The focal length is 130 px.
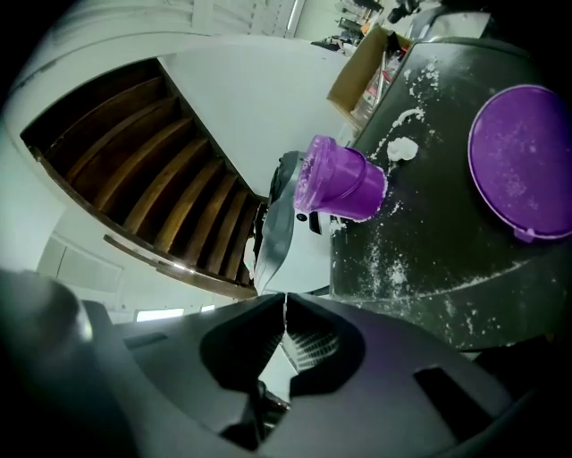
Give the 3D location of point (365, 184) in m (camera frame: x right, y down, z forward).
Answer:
(0.148, -0.078, 0.222)

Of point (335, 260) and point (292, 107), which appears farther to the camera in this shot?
point (292, 107)

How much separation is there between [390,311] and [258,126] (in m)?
1.512

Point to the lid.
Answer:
(523, 161)

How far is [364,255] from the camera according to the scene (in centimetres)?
26.1

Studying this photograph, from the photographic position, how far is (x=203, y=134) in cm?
114.9

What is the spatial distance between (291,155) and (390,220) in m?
1.089

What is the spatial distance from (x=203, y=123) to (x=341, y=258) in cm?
169.5

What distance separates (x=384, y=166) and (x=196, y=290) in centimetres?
404.5

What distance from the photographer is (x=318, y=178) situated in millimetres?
209

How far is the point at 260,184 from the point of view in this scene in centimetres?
175.2

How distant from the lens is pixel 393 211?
20.6cm

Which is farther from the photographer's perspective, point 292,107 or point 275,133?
point 275,133

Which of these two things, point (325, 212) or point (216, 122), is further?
point (216, 122)

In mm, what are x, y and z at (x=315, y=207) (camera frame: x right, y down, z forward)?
(55, -36, 249)

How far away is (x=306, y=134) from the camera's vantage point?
113.3 cm

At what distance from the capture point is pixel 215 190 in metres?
1.413

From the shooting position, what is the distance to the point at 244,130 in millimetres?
1144
